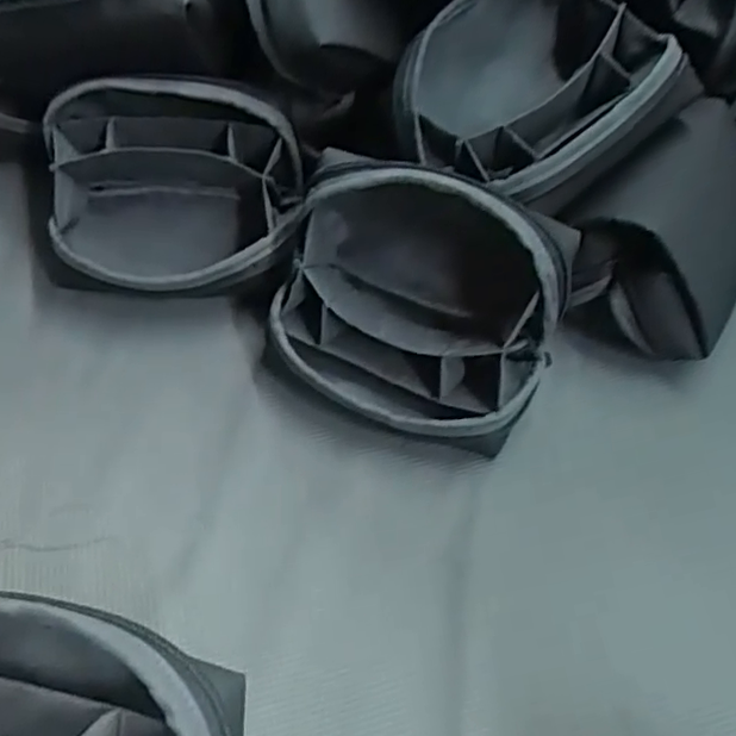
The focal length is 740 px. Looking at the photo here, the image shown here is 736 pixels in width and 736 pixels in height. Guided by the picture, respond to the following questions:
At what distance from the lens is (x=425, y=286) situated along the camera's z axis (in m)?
0.47

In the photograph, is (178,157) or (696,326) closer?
(696,326)

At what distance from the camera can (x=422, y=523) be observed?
40.3cm

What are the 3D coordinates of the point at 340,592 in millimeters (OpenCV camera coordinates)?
(-14, 115, 379)

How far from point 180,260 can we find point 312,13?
19.3cm

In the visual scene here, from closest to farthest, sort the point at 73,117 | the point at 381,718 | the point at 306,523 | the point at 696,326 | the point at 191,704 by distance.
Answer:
the point at 191,704 → the point at 381,718 → the point at 306,523 → the point at 696,326 → the point at 73,117

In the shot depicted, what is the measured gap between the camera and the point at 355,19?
0.46 m

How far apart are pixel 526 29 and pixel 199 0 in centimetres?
22.2

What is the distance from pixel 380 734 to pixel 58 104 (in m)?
0.43

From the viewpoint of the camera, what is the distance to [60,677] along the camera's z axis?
0.28 m

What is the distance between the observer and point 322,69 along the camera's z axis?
0.47 m

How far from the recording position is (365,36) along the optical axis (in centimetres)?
46.2

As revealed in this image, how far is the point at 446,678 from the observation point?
1.170ft

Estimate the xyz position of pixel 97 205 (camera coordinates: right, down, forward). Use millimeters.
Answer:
(-197, -118, 540)

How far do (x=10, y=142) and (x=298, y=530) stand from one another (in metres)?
0.43

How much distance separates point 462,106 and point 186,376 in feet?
0.88

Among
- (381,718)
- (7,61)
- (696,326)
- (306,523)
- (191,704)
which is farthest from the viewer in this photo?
(7,61)

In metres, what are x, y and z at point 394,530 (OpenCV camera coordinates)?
(0.014, 0.087, 0.399)

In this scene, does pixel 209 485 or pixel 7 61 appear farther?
pixel 7 61

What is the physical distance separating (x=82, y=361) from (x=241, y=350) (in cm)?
10.7

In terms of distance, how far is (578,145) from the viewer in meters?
0.43

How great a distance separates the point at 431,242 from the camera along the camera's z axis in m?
0.47

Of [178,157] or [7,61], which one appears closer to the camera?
[178,157]
